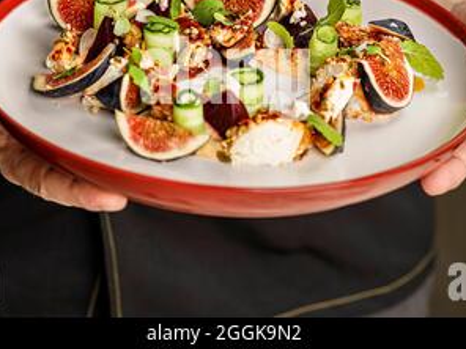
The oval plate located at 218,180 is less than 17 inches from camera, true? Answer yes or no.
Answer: no
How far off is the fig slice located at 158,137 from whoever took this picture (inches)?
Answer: roughly 28.6 inches
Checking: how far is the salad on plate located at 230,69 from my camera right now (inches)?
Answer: roughly 31.5 inches
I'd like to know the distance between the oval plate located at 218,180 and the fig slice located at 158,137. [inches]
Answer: roughly 1.5 inches
